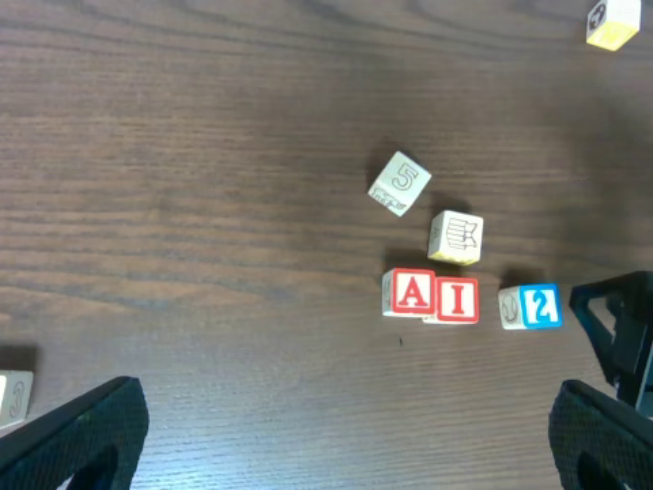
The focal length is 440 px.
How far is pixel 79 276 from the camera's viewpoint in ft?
0.981

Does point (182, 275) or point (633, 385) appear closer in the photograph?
point (633, 385)

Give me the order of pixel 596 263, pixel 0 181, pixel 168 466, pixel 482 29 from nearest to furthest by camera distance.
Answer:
pixel 168 466, pixel 0 181, pixel 596 263, pixel 482 29

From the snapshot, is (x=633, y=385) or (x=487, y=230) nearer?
(x=633, y=385)

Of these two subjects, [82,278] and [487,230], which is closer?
[82,278]

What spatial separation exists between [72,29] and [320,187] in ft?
0.715

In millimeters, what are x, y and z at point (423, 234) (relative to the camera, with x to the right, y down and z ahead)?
(74, -8, 331)

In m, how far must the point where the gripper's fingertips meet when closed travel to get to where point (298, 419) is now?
0.218

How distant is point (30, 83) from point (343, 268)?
259mm

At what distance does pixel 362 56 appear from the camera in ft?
1.166

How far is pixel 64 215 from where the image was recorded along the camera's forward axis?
0.306 metres

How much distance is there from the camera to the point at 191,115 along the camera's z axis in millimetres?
330

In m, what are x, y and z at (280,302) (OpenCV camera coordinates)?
(-0.031, 0.040, 0.310)

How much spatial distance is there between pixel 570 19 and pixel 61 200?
44.4 cm

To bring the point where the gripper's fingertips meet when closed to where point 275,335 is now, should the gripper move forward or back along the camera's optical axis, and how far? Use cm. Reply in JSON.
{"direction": "forward", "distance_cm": 21.0}

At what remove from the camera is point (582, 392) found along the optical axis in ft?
0.272

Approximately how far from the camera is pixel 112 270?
0.302m

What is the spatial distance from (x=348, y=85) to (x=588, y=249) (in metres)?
0.232

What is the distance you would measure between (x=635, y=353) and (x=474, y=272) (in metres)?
0.132

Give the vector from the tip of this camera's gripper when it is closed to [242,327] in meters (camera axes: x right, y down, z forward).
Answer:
(-0.060, 0.022, 0.209)

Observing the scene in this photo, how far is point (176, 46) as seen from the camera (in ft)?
1.113

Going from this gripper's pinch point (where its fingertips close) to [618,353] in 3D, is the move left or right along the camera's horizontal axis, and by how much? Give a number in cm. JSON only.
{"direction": "right", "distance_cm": 14.6}

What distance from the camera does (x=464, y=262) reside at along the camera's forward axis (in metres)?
0.316

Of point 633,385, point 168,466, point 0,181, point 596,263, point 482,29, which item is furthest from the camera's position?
point 482,29

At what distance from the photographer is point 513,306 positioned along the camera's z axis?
30.7cm

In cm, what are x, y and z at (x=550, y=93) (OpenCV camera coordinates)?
(19.2, -13.0, 36.9)

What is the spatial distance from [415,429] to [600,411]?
0.814 feet
